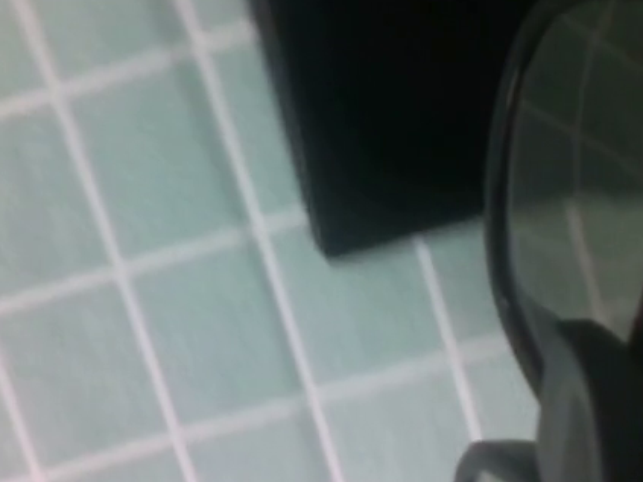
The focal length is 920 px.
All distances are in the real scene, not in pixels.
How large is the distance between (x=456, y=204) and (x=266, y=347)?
0.067 metres

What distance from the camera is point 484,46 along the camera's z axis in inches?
8.52

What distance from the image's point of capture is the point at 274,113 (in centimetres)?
24.0

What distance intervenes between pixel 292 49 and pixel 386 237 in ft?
0.164

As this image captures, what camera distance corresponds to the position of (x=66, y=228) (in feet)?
0.797

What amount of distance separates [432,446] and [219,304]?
70 mm

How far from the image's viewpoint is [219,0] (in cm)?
23.6

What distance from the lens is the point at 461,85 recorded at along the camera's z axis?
21.7 cm

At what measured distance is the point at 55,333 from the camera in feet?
0.810

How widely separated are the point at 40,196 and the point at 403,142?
0.319 ft

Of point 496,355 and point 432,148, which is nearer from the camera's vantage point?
point 432,148

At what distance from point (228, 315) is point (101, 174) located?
2.00 inches

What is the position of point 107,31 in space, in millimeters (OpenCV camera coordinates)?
(-55, -54, 236)

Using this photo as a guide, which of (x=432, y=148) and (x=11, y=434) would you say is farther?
(x=11, y=434)

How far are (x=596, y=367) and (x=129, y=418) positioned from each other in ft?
0.561

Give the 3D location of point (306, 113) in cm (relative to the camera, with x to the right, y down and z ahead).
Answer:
(-0.4, -3.0, 21.8)

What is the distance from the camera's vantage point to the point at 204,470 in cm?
25.4

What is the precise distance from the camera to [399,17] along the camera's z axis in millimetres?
214

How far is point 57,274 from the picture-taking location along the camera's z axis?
24.5 centimetres

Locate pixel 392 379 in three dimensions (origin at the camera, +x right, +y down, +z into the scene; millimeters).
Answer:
(19, 38, 253)
